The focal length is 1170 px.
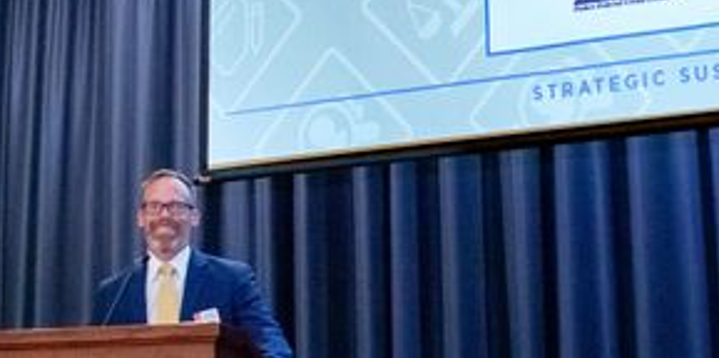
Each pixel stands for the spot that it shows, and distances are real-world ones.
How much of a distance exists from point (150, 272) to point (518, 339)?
0.99m

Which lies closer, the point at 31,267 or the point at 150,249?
the point at 150,249

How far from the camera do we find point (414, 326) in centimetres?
331

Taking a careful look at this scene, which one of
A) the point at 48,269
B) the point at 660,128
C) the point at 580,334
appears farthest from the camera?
the point at 48,269

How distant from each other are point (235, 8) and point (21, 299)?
1.30 meters

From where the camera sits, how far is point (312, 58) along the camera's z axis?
10.0ft

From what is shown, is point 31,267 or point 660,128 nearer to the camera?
point 660,128

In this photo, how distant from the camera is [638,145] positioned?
3.18 meters

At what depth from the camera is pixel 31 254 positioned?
3908 mm

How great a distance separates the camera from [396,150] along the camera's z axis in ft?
9.46

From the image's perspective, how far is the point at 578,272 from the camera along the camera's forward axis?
3.17 metres

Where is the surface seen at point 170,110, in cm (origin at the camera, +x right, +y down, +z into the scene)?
(-60, -22, 383)

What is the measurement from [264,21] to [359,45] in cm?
30

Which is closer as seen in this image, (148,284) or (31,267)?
(148,284)

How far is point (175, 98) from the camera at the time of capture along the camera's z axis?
149 inches

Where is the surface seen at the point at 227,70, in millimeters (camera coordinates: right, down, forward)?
(-344, -285, 3149)

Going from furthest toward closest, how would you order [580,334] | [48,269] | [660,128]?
1. [48,269]
2. [580,334]
3. [660,128]

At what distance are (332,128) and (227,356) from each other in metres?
1.02

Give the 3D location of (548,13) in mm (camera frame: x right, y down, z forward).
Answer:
(454, -398, 2794)

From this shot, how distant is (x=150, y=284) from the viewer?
2.91 metres

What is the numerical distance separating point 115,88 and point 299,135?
1.06 m

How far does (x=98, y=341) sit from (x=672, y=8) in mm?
1482

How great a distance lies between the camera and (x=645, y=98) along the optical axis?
265 cm
